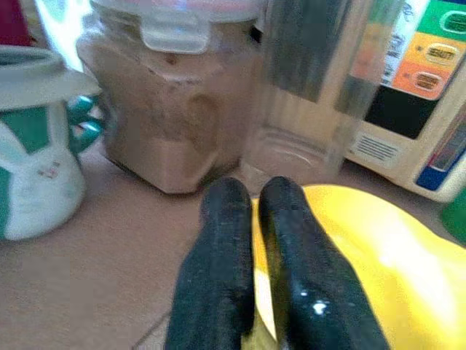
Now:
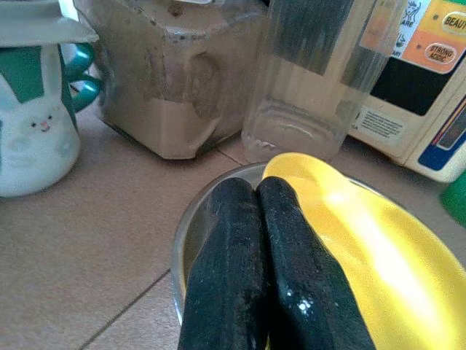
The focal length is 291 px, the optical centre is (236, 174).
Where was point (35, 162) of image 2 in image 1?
[42, 207]
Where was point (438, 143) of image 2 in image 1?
[432, 164]
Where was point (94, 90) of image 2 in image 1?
[97, 130]
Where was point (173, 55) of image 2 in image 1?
[171, 99]
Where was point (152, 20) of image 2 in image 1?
[150, 69]
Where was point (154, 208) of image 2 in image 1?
[158, 244]
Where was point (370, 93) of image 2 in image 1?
[365, 119]
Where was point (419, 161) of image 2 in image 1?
[415, 182]
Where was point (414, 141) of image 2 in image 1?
[409, 163]
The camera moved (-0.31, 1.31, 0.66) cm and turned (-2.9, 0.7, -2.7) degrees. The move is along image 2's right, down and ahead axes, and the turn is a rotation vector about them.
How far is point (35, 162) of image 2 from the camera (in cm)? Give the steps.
Match in image 1: (42, 207)
Lens distortion: small
With the camera's turn undone = (42, 207) rotated by (2.9, -0.7, 2.7) degrees = (37, 183)
Disparity in y = 183 - 162 = 21 px
Pixels from centre = 183 - 174 = 9 px
Depth = (focal length * move down - pixels from centre * move ahead) / disparity = (291 * 1.31 - 9 * 0.66) / 21 = (381.21 - 5.94) / 21 = 375.27 / 21 = 17.9 cm
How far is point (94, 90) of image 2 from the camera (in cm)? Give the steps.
Match in image 1: (97, 130)
Lens distortion: small
With the camera's turn undone = (97, 130) rotated by (2.9, -0.7, 2.7) degrees = (94, 108)
Disparity in y = 108 - 90 = 18 px
Pixels from centre = 108 - 174 = -66 px
Depth = (focal length * move down - pixels from centre * move ahead) / disparity = (291 * 1.31 - (-66) * 0.66) / 18 = (381.21 - (-43.56)) / 18 = 424.77 / 18 = 23.6 cm
